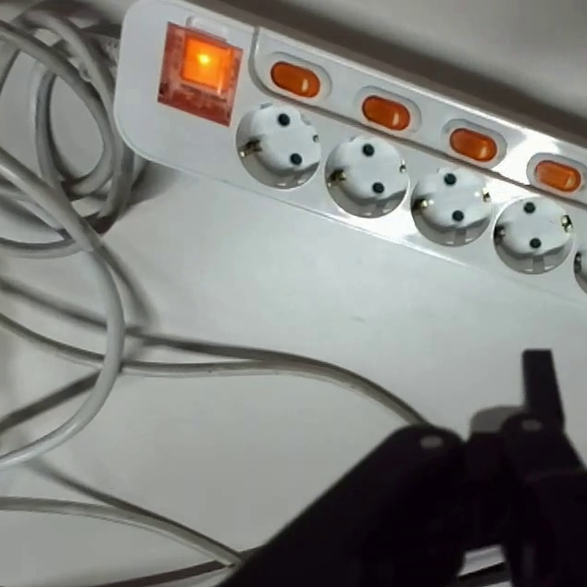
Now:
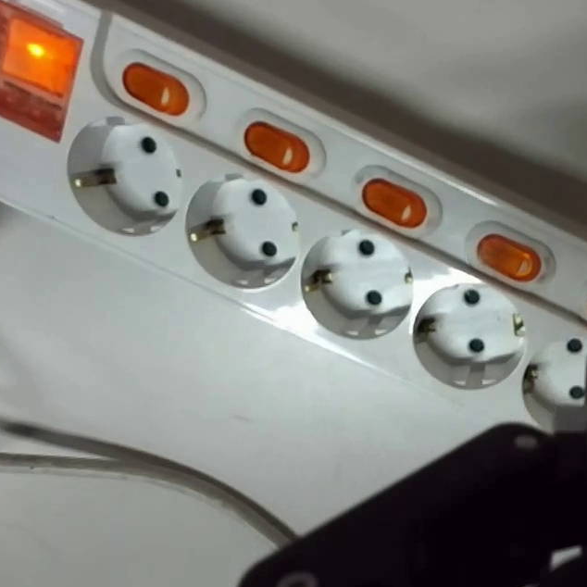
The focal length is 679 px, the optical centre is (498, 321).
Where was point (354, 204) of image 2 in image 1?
[444, 148]
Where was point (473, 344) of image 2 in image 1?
[533, 242]
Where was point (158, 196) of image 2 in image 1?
[293, 157]
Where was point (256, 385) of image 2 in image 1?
[368, 293]
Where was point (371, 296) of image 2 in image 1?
[456, 215]
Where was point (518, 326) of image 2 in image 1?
[566, 225]
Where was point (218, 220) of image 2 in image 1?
[339, 170]
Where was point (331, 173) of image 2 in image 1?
[426, 128]
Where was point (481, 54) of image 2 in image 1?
[520, 24]
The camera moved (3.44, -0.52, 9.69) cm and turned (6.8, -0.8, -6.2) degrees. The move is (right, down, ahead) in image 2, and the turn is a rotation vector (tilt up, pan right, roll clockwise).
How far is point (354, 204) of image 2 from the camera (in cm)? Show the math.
Same point in image 1: (444, 148)
Lens distortion: small
Corrected for the turn = (444, 148) rotated by (-6.8, 0.8, 6.2) degrees = (469, 227)
Shift in x = 469 - 354 = 115 px
Pixels from centre = 469 - 498 = -29 px
Depth = (focal length * move right - pixels from centre * move ahead) / shift = (679 * 3.44 - (-29) * 9.69) / 115 = (2335.76 - (-281.01)) / 115 = 2616.77 / 115 = 22.8 cm
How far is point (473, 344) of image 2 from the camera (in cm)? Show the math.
Same point in image 1: (533, 242)
Lens distortion: small
Corrected for the turn = (533, 242) rotated by (-6.8, 0.8, 6.2) degrees = (546, 327)
Shift in x = 546 - 473 = 73 px
Pixels from centre = 546 - 498 = 48 px
Depth = (focal length * move right - pixels from centre * move ahead) / shift = (679 * 3.44 - 48 * 9.69) / 73 = (2335.76 - 465.12) / 73 = 1870.64 / 73 = 25.6 cm
